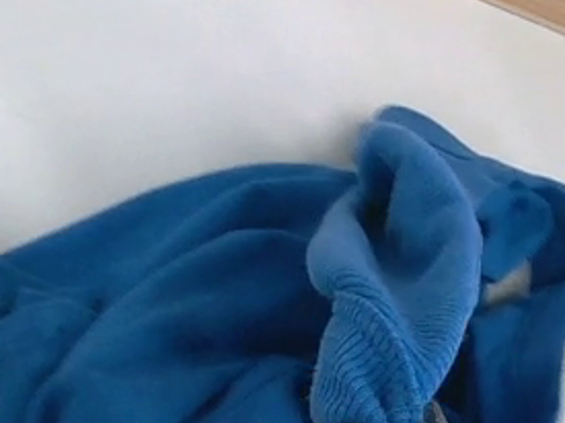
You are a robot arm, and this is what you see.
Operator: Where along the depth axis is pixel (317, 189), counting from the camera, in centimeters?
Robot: 33.2 cm
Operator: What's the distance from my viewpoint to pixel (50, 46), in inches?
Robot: 14.2 in
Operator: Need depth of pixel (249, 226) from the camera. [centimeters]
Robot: 32.4 cm
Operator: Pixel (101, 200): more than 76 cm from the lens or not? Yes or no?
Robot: No
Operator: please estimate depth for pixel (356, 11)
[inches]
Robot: 16.0 in
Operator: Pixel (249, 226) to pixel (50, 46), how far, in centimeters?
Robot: 11.5 cm
